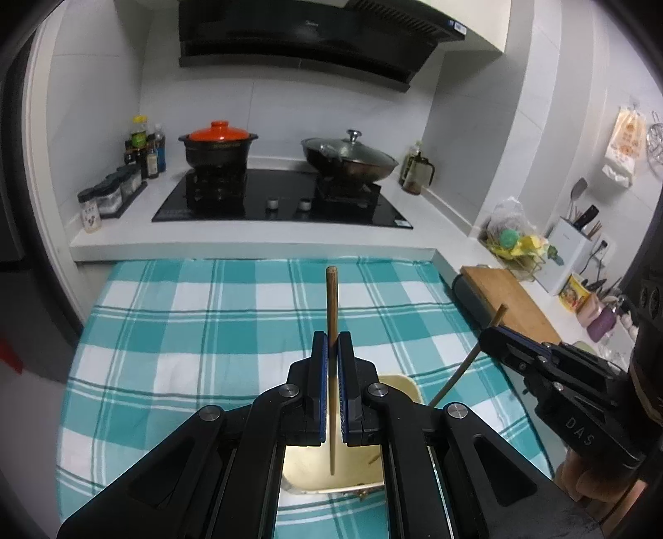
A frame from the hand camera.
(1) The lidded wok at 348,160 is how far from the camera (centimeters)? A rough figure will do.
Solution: 65 cm
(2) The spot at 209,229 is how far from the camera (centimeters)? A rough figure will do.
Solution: 55 cm
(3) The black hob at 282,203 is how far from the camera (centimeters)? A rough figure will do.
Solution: 71 cm
